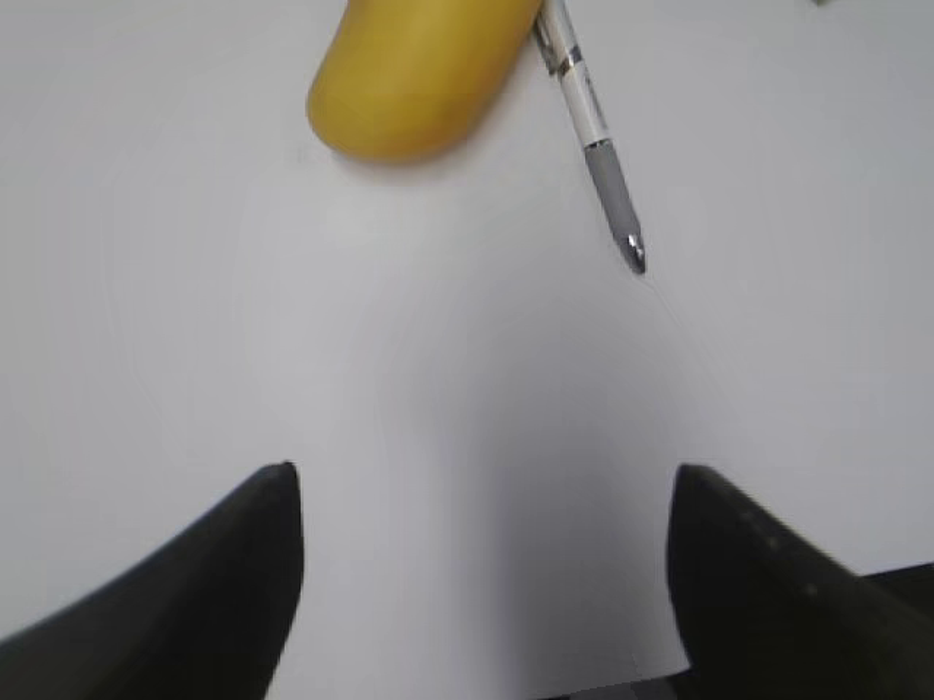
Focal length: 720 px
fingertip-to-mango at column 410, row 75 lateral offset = 2.2 centimetres to the left
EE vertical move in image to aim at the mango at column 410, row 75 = up
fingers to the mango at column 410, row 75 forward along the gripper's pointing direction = 15.8 centimetres
